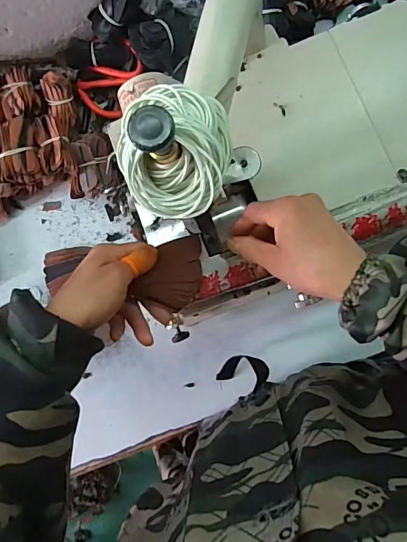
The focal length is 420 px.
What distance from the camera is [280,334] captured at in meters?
0.55

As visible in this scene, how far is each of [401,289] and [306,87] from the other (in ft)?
0.78

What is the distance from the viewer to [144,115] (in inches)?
7.60

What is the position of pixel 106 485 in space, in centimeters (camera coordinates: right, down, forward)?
(-29.9, 64.9, 136.6)

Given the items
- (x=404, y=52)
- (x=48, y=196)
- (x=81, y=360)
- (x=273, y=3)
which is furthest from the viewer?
(x=48, y=196)

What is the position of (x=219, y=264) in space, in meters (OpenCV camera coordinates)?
(0.016, -0.009, 0.423)

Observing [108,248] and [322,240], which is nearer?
[322,240]

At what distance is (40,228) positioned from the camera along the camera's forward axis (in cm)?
59.4

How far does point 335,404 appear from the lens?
0.37m

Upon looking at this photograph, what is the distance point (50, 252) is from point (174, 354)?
0.22m

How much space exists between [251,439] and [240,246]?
16.8 centimetres

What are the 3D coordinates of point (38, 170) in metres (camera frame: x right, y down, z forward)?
(-0.211, -0.131, 0.524)

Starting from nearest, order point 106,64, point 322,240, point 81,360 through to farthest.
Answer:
point 322,240 → point 81,360 → point 106,64

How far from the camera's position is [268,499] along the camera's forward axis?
30.4 cm

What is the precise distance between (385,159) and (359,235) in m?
0.08

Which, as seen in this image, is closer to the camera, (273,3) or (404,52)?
(404,52)

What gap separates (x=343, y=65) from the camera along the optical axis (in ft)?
1.32

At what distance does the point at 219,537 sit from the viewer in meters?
0.29

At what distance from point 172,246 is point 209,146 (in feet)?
0.64

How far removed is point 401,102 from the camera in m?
0.40

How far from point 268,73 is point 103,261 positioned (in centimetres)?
25.4

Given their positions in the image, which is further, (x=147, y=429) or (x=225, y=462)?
(x=147, y=429)

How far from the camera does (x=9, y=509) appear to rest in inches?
12.68
